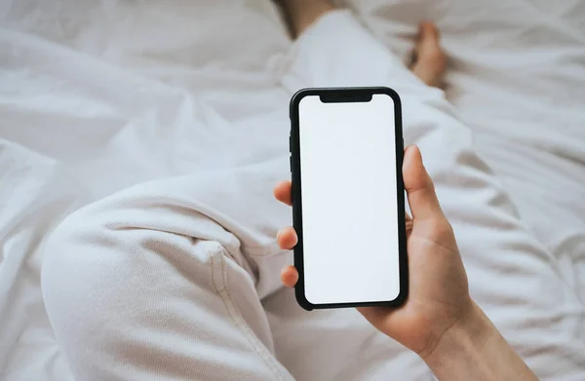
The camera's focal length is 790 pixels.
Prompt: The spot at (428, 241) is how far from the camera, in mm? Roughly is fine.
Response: 526 mm

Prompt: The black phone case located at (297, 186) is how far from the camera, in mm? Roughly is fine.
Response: 532 mm

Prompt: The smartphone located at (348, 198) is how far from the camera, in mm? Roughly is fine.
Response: 539 mm

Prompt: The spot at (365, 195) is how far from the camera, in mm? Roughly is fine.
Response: 539 mm

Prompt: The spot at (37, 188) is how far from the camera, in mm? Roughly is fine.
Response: 587 mm

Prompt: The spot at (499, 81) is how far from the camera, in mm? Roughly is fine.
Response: 697 mm

